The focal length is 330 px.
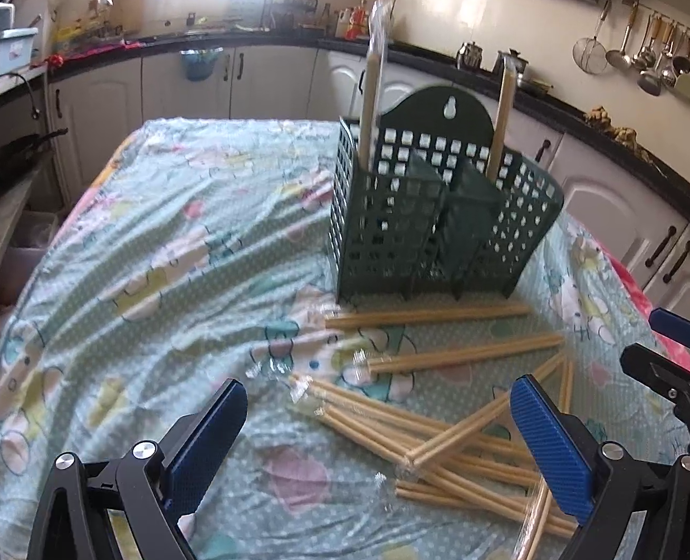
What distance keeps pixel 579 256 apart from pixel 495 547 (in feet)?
1.352

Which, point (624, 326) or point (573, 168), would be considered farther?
point (573, 168)

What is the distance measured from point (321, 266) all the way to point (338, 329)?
0.231 feet

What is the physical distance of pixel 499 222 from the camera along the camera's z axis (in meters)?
0.227

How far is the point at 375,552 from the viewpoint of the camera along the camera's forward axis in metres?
0.122

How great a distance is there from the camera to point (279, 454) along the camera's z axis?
15.8 cm

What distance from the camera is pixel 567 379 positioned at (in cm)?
21.2

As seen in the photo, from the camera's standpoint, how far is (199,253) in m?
0.263

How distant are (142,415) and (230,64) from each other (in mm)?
1464

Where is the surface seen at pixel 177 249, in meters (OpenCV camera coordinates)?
(-0.152, -0.028, 0.265)

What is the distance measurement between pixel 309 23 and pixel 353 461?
211.5cm

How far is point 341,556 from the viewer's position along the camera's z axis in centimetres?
11.9

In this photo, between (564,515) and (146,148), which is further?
(146,148)

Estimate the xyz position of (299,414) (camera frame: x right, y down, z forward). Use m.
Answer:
(-0.028, 0.078, 0.178)

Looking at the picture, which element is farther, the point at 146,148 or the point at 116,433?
the point at 146,148

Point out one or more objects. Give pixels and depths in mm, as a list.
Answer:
- dark green slotted utensil basket (440, 223): 226 mm
- pale green cartoon-print cloth (154, 255): 254 mm

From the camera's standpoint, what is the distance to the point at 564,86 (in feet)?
3.063

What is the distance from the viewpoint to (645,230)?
514 mm
